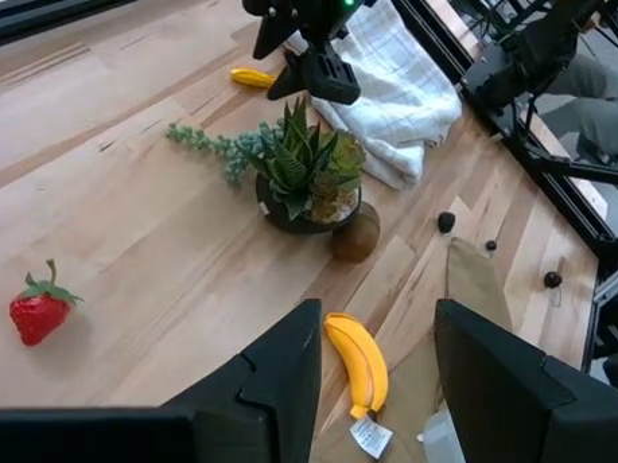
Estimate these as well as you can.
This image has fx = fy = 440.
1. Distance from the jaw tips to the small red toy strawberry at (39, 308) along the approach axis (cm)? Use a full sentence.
Counting only the direction the gripper points, the small red toy strawberry at (39, 308) is ahead of the jaw tips by 15 cm.
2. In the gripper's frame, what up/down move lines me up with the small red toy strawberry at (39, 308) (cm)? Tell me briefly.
Shift 8 cm down.
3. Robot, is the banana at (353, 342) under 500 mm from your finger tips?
yes
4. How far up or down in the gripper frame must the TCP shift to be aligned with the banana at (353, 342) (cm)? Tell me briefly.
The gripper should go 17 cm down.
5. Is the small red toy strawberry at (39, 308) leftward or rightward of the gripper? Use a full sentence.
For alignment with the small red toy strawberry at (39, 308), the direction of travel is left.
